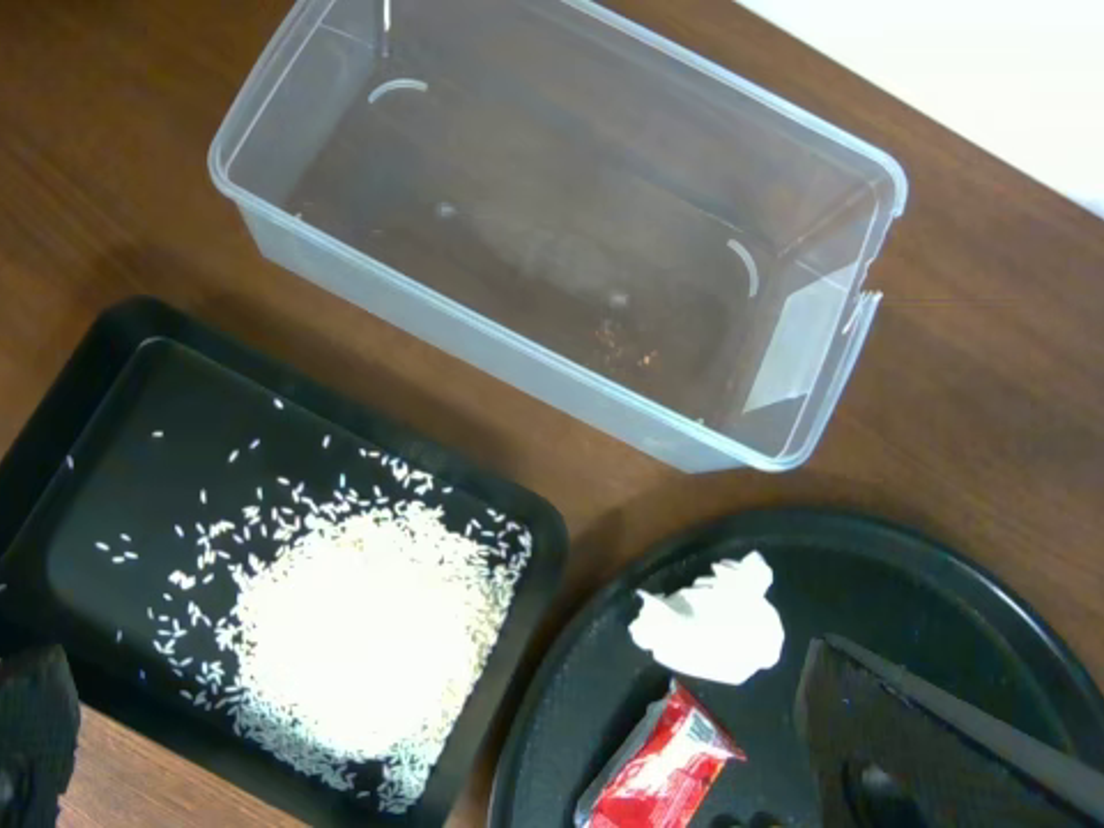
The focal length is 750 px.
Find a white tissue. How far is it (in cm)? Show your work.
Position in the image: (709, 631)
Opposite edges: (649, 652), (772, 607)
Size in the image = √((772 - 649)² + (652 - 607)²) = 131 px
Actual size ≈ 6.6 cm
Depth = focal length · actual size / size in the image = 750 · 6.6 / 131 = 37.8 cm
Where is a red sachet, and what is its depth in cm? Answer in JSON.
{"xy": [649, 790], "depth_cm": 38.3}
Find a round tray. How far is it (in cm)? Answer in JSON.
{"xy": [872, 585], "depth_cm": 43.2}
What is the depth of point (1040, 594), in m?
0.445
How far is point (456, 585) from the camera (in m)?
0.408
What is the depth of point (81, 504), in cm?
39.8
